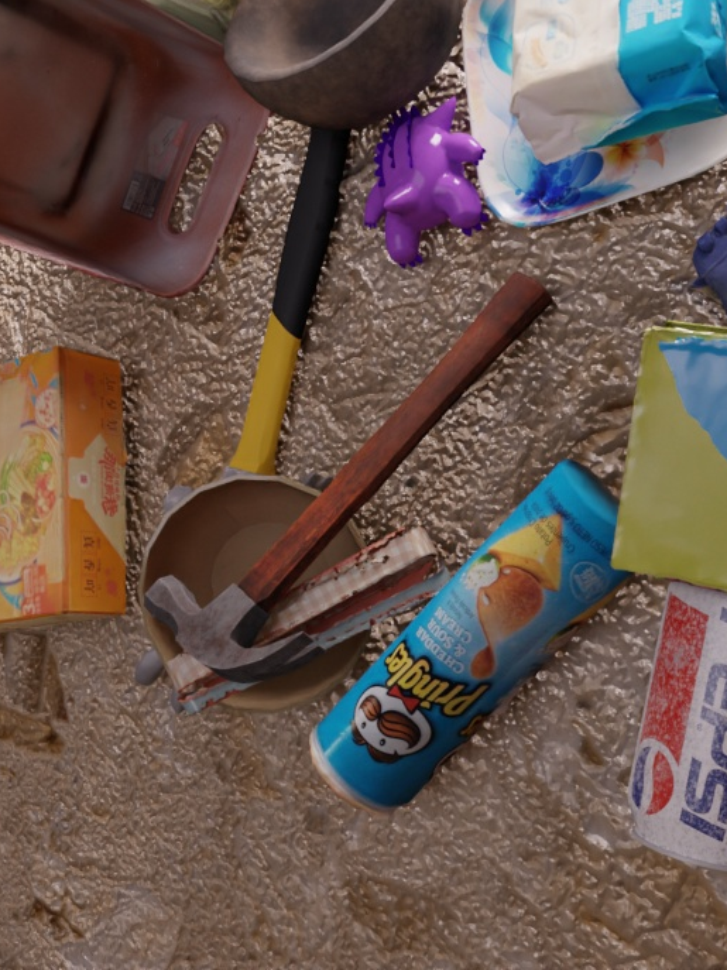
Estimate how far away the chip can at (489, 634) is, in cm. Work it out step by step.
Edges: (615, 499), (335, 789)
Physical span across the line of sight ≈ 23.0 cm
Span in pixels = √((615 − 335)² + (789 − 499)²) = 403 px
Focal length ≈ 1300 px
Depth = focal length × physical span / span in pixels = 1300 × 23.0 / 403 = 74.2 cm
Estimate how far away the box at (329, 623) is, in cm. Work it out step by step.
Edges: (171, 698), (438, 549)
Physical span across the line of sight ≈ 18.5 cm
Span in pixels = √((438 − 171)² + (698 − 549)²) = 306 px
Depth = focal length × physical span / span in pixels = 1300 × 18.5 / 306 = 78.6 cm
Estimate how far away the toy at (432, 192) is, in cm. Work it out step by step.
Edges: (415, 106), (415, 265)
Physical span across the line of sight ≈ 10.1 cm
Span in pixels = 265 − 106 = 159 px
Depth = focal length × physical span / span in pixels = 1300 × 10.1 / 159 = 82.6 cm
